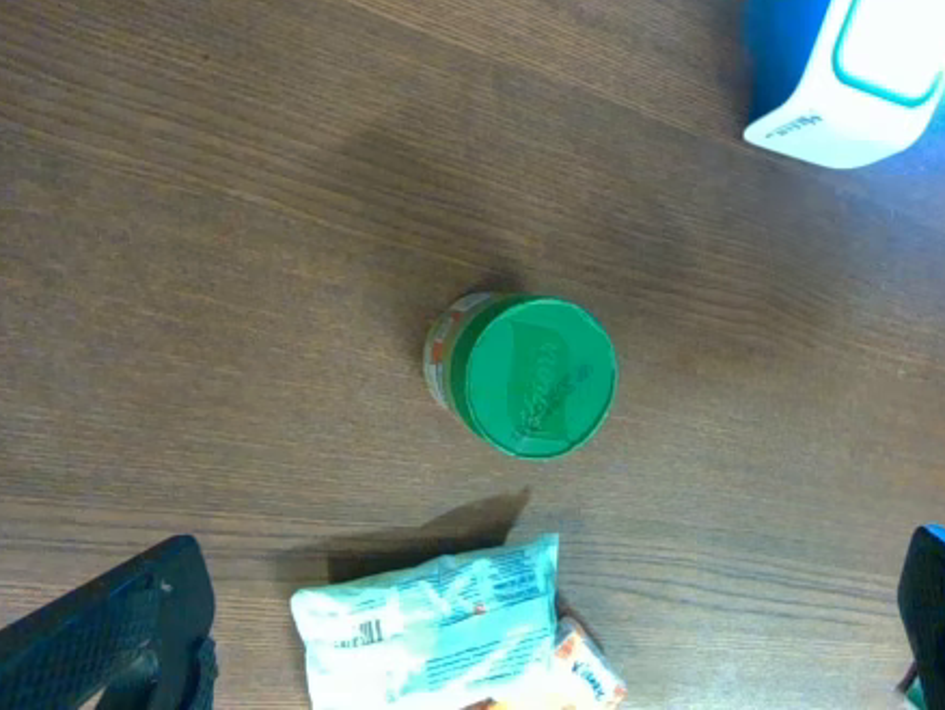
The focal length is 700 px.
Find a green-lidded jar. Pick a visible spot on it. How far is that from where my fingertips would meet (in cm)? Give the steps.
Where the fingertips would meet: pixel (554, 571), depth ≈ 9.5 cm
Green-lidded jar: pixel (518, 346), depth ≈ 27.6 cm
Ahead = object depth - fingertip depth = 27.6 - 9.5 = 18.1 cm
Right of the fingertips ≈ -1.6 cm
Down from the fingertips ≈ -2.5 cm
Distance = √(ahead² + right² + down²) = √(18.1² + (-1.6)² + (-2.5)²) = 18.3 cm
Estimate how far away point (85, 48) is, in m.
0.283
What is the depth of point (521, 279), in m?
0.362
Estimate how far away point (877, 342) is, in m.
0.460
